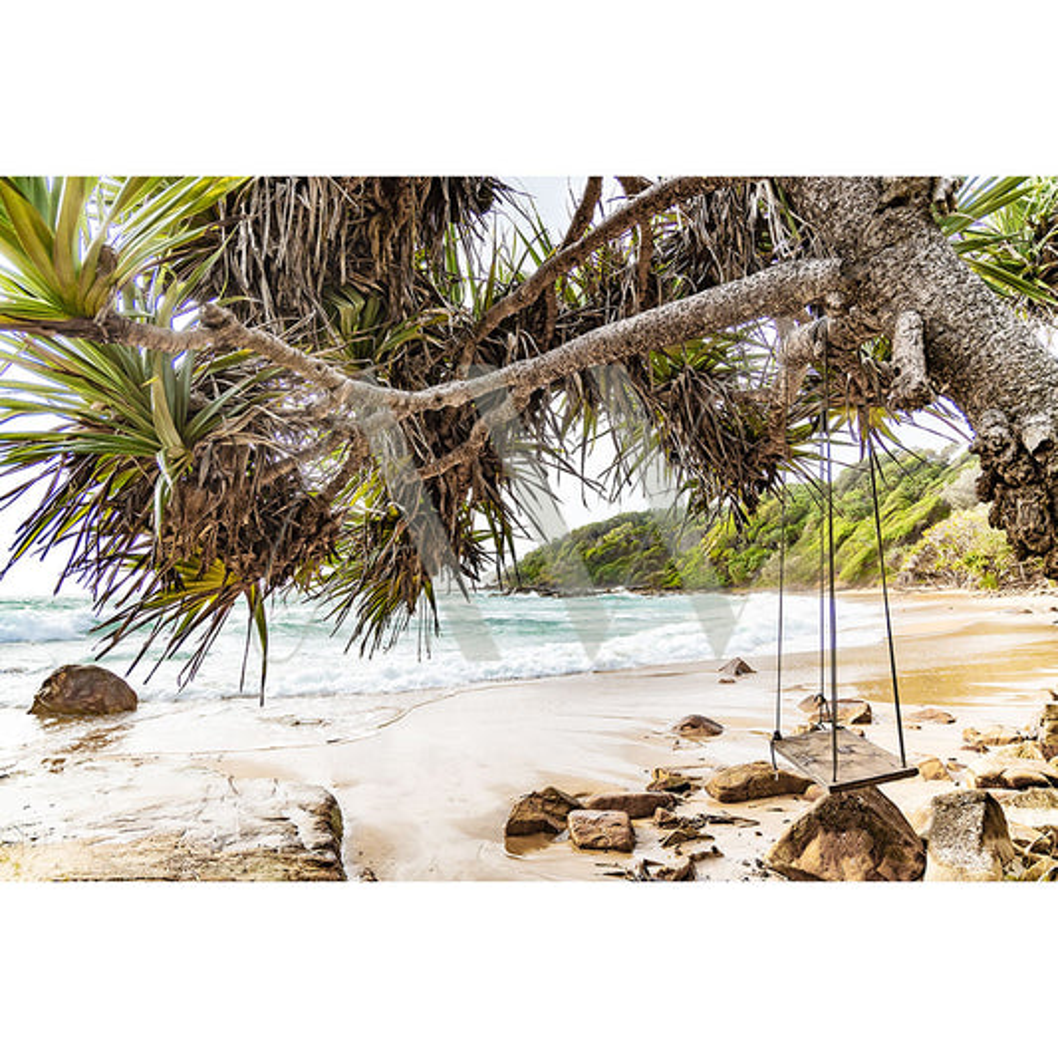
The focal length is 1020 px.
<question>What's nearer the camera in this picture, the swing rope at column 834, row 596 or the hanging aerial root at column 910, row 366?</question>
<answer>the hanging aerial root</answer>
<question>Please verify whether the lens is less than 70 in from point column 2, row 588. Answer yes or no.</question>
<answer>no</answer>
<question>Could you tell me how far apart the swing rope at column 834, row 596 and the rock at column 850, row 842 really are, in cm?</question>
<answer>99.9 cm</answer>
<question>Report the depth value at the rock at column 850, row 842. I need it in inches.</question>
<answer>162.4 in</answer>
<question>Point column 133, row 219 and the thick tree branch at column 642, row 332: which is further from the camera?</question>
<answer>the thick tree branch at column 642, row 332</answer>
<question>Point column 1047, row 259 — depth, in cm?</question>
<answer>440.6 cm</answer>
